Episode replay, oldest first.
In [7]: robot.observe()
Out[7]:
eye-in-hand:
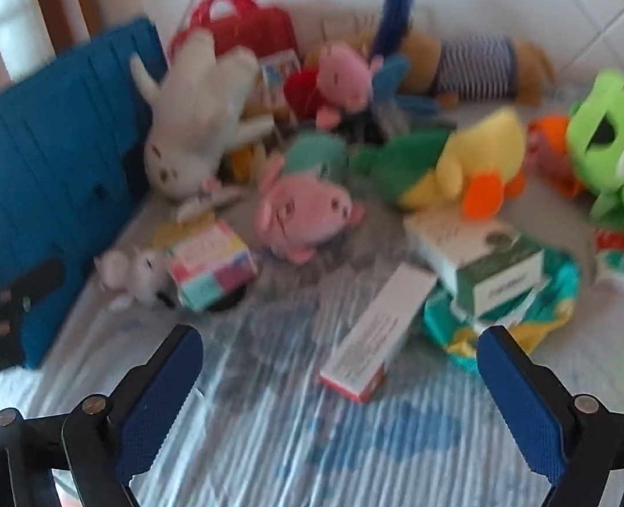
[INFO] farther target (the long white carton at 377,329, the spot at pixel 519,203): the spot at pixel 519,203
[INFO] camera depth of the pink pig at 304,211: 36 centimeters
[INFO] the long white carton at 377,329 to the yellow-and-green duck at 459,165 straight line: 18 centimeters
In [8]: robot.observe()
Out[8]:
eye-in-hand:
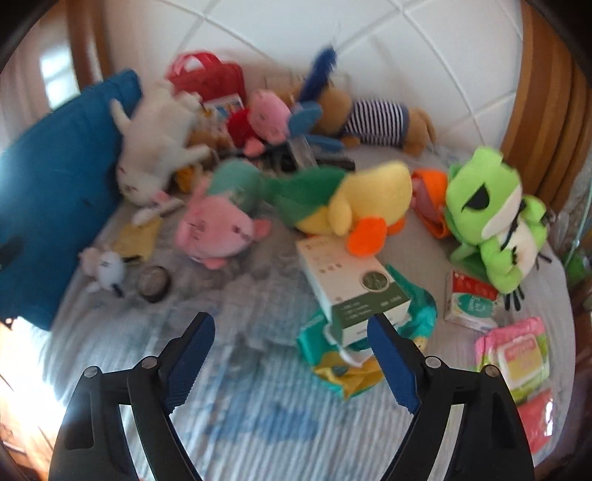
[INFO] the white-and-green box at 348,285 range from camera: 22 centimeters
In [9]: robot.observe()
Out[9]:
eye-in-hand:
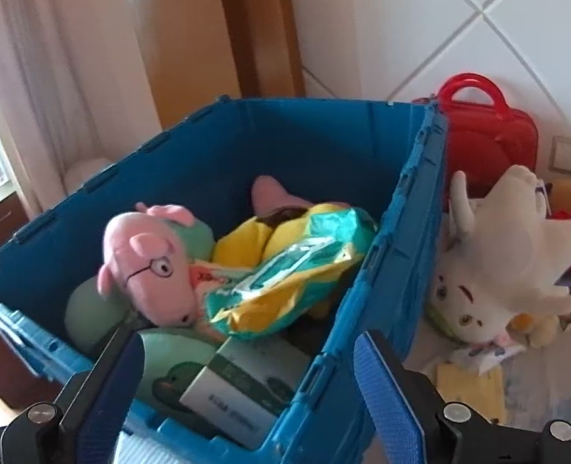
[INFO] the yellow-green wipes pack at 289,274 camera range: 30 centimeters
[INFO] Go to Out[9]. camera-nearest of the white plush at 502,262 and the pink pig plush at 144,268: the pink pig plush
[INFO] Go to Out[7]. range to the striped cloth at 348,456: 25 centimeters
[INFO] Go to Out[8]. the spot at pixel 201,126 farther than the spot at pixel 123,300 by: 20 centimeters
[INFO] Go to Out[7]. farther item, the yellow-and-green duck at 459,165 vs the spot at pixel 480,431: the yellow-and-green duck at 459,165
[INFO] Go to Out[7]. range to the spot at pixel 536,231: 35 centimeters
